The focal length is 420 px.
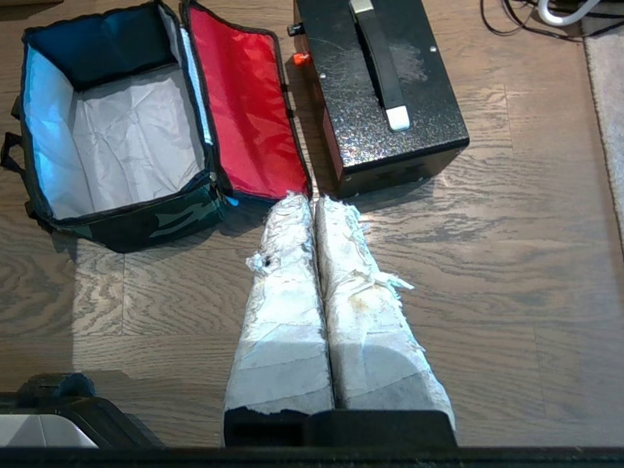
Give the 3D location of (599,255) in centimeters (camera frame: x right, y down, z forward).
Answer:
(41.5, 3.1, 63.6)

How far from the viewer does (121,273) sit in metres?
0.60

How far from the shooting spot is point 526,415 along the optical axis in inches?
23.28

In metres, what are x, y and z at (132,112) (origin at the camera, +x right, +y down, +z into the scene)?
(-0.289, -0.196, 0.642)

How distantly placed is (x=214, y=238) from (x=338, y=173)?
214 mm

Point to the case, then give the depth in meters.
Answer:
[378, 104], 0.518 meters

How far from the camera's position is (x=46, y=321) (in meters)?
0.58

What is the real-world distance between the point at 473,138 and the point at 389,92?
0.721ft

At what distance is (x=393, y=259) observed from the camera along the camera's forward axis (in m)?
0.62

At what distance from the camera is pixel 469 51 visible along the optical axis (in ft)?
2.25

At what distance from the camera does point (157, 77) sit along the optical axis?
652 mm

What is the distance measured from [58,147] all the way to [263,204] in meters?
0.29

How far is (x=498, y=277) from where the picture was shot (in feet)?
2.04

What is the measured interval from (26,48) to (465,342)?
0.71 meters

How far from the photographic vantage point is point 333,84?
1.721 ft
